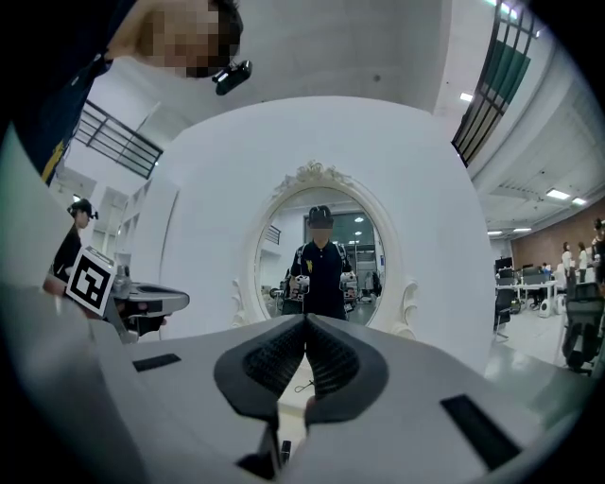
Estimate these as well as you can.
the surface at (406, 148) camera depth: 476 mm
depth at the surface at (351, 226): 489 mm
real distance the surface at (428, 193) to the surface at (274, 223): 613 mm
